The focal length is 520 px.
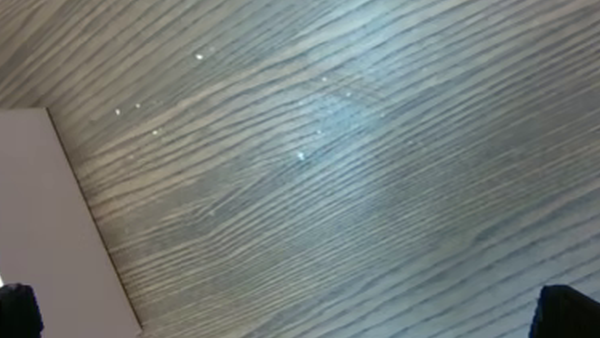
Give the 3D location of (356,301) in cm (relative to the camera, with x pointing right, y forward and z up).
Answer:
(3.7, 35.9, -8.8)

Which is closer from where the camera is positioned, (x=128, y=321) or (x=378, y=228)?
(x=378, y=228)

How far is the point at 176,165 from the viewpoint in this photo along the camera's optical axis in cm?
37.2

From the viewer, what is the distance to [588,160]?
0.315 metres

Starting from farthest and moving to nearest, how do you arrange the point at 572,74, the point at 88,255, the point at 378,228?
the point at 88,255
the point at 378,228
the point at 572,74

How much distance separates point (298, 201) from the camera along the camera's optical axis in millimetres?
357

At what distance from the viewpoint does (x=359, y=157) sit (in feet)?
1.128

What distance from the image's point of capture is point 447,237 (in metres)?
0.340

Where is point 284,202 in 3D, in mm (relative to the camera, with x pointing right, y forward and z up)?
(-11, 359, -22)

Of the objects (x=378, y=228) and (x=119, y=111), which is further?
(x=119, y=111)

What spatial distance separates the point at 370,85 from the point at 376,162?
0.050 m

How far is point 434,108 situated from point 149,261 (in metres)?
0.232

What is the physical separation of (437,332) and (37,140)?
12.03 inches

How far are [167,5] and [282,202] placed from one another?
0.160 metres

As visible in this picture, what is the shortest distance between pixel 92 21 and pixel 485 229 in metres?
0.309

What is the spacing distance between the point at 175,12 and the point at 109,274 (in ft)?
0.649

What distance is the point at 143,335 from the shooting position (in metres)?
0.399

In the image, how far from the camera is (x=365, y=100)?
0.337m

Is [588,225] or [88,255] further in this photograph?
[88,255]

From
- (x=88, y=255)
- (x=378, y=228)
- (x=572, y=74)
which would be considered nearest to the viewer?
(x=572, y=74)

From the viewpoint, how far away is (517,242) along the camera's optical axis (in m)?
0.331

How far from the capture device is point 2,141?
1.093 feet

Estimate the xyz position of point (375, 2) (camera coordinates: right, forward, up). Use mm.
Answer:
(48, 327, 107)
